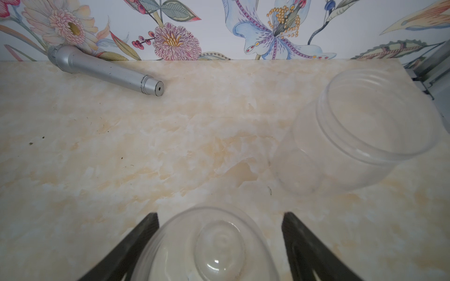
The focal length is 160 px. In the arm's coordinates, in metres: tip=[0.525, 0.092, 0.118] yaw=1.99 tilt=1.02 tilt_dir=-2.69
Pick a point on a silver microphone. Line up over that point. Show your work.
Silver microphone: at (66, 57)
Going straight down, the gripper lands at: (225, 231)
Offset right in the picture: about -0.283 m
Offset up in the picture: about 0.249 m
Picture right, in the arm's axes = (cos(yaw), sin(yaw)) = (cos(1.99), sin(1.99)) = (-0.407, 0.913)
Picture up, in the arm's axes = (-sin(yaw), cos(yaw)) = (-0.913, -0.407)
Move = offset right * picture right + offset up * picture up = -0.283 * (-0.407, 0.913) + 0.249 * (-0.913, -0.407) = (-0.112, -0.360) m
Target = tip + move = (0.525, 0.092) + (-0.112, -0.360) = (0.413, -0.268) m
Length of the move = sqrt((-0.112)^2 + (-0.360)^2) = 0.377 m
Lined up already (within 0.02 m)? 0.377 >= 0.02, so no
